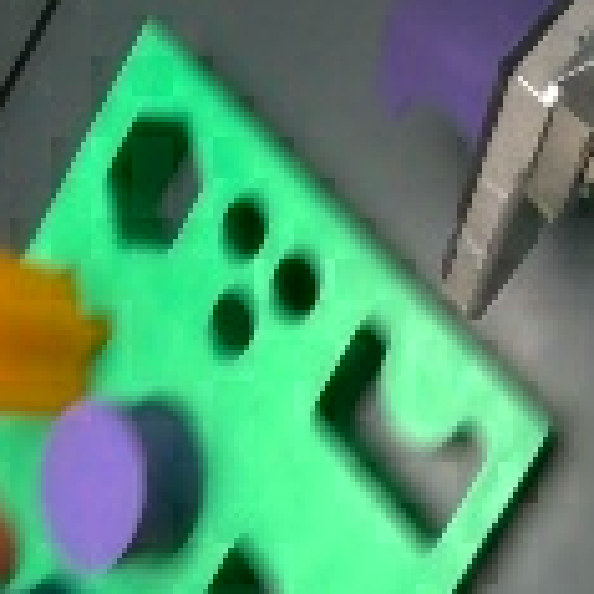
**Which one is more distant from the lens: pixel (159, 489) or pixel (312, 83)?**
pixel (312, 83)

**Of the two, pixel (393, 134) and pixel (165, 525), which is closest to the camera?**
pixel (165, 525)

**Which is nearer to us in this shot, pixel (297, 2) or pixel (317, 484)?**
pixel (317, 484)

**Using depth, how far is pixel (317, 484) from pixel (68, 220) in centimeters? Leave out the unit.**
15.7

